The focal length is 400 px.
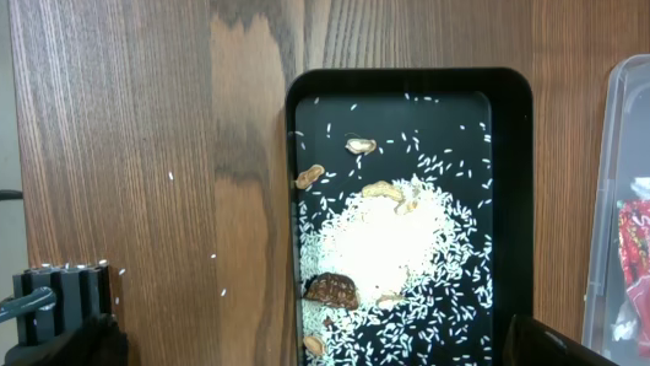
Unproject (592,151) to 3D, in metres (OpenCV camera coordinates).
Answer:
(0.240, -0.028, 0.360)

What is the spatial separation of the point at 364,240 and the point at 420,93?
0.422ft

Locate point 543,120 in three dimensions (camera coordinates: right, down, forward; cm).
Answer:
(19.1, -5.4, 35.2)

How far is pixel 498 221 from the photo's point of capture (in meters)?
0.340

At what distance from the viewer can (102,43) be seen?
11.84 inches

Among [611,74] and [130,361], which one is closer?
[130,361]

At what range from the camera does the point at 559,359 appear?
7.4 centimetres

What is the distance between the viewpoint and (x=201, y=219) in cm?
31.5

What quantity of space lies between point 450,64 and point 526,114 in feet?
0.246

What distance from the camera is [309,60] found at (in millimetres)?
323

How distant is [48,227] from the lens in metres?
0.300

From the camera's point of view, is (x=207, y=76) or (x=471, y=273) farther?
(x=471, y=273)

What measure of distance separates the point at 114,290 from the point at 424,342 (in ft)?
0.855

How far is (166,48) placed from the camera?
1.009 ft

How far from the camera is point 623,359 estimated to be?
1.154 ft

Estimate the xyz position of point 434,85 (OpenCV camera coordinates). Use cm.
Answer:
(8.8, -7.8, 32.4)

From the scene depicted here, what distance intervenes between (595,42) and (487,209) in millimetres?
177

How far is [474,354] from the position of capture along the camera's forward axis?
13.71 inches

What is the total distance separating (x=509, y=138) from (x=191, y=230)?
0.871 ft

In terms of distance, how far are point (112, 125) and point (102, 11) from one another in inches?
3.40
